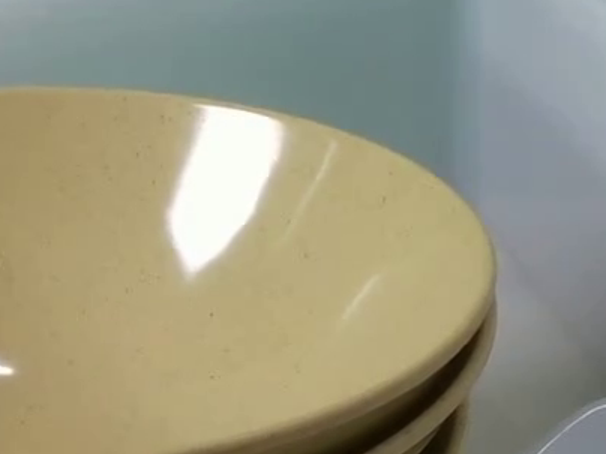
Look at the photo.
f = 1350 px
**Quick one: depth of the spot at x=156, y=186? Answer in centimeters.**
Roughly 40.6 cm.

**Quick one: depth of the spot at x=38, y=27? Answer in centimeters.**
Roughly 60.6 cm.

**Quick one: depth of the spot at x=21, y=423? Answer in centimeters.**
Roughly 37.8 cm.

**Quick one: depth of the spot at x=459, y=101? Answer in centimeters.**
Roughly 64.7 cm.

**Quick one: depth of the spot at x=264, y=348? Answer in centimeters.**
Roughly 37.3 cm.

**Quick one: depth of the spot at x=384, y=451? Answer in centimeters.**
Roughly 26.1 cm.

